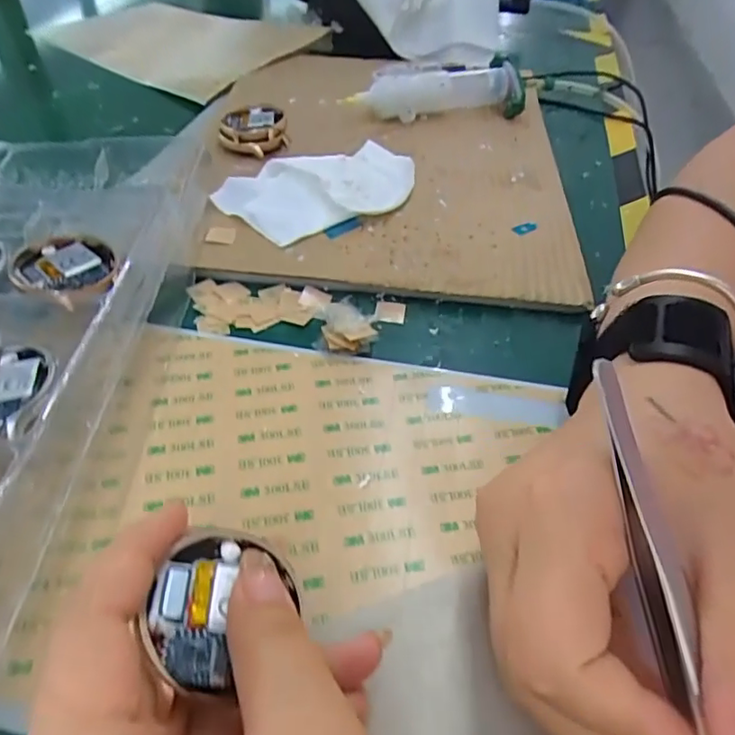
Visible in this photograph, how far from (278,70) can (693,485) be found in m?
0.535

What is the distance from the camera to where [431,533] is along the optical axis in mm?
214

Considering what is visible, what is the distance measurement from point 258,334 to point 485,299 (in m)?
0.119

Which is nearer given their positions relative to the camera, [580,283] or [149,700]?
[149,700]

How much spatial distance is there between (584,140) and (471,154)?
117 millimetres

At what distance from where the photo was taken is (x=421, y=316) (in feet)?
0.991

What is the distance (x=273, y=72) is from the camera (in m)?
0.542

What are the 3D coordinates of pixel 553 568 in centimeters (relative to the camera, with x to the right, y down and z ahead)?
(4.4, 4.7, 13.6)

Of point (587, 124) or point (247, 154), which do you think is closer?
point (247, 154)

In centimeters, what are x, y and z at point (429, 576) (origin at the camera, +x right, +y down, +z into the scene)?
(2.2, 7.3, 20.2)

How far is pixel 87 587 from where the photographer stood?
0.130 meters

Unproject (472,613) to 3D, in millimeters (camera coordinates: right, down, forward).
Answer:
(35, 82, 191)

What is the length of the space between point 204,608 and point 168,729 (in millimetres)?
27

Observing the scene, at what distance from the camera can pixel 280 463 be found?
231mm

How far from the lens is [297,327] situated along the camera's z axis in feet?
0.947

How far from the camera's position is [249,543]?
0.167 m

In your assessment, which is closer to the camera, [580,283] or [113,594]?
[113,594]

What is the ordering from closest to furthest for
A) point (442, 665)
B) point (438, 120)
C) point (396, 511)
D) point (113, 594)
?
point (113, 594) < point (442, 665) < point (396, 511) < point (438, 120)

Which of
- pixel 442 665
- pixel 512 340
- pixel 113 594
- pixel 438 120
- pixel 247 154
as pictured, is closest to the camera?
pixel 113 594

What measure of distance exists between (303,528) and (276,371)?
0.081m

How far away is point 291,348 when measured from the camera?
279mm

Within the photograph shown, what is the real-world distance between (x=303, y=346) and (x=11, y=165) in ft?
0.772

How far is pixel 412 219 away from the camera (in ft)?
1.130
